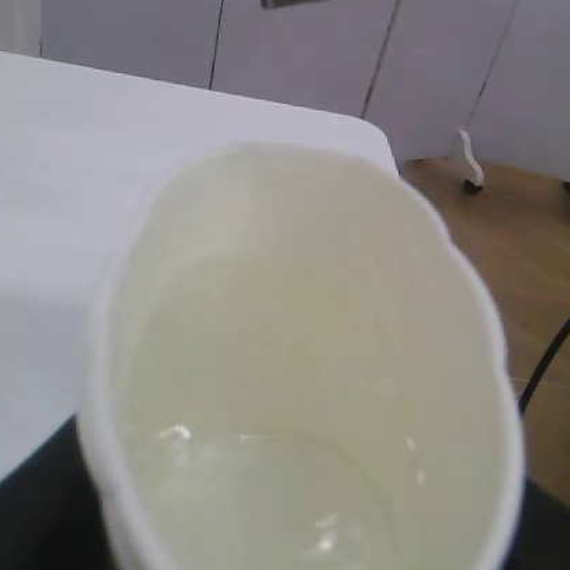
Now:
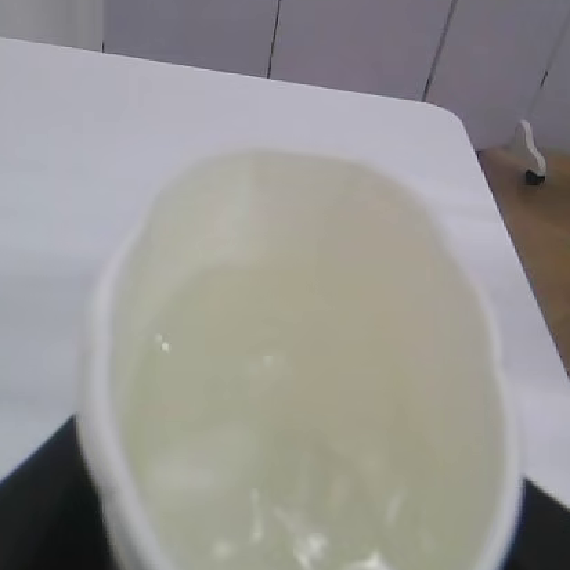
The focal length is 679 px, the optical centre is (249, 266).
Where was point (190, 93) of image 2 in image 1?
[105, 108]
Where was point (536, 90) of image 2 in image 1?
[473, 102]
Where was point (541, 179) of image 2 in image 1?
[479, 189]
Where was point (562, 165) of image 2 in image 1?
[498, 175]
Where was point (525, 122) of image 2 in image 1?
[463, 132]
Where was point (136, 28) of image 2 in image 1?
[75, 31]
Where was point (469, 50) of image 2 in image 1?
[409, 62]
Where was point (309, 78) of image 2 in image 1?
[251, 85]
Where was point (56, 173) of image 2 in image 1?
out of view
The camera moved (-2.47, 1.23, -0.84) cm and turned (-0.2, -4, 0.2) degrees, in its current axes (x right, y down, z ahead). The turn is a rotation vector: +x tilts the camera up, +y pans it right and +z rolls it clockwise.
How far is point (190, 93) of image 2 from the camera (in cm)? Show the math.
Match in image 1: (105, 108)
Lens distortion: small
Corrected for the turn = (105, 108) rotated by (0.2, 4, -0.2) degrees = (153, 108)
Disparity in x = 153 − 190 = -37 px
Pixels from centre = 153 − 249 = -96 px
Depth = (focal length × move right − pixels from centre × move ahead) ÷ disparity = (679 × (-2.47) − (-96) × (-0.84)) ÷ (-37) = (-1677.13 − 80.64) ÷ (-37) = -1757.77 ÷ (-37) = 47.5 cm
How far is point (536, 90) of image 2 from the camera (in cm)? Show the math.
Match in image 1: (473, 102)
Lens distortion: small
Corrected for the turn = (473, 102) rotated by (0.2, 4, -0.2) degrees = (527, 94)
Disparity in x = 527 − 536 = -9 px, too small to triangulate
Depth by eye ≈ 175.7 cm
